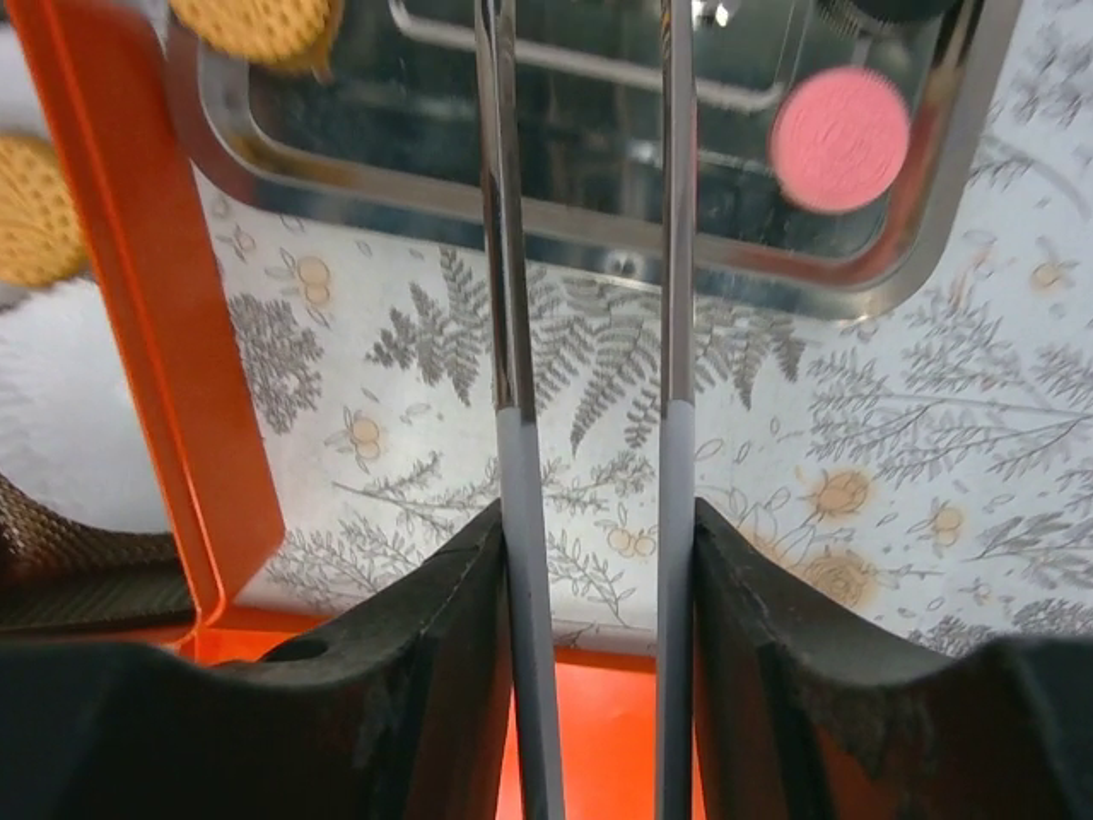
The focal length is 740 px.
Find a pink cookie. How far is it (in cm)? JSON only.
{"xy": [841, 123], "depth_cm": 24.1}
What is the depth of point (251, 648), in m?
0.293
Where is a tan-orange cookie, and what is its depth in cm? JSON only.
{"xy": [7, 217], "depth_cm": 23.7}
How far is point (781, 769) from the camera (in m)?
0.063
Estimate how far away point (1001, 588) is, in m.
0.298
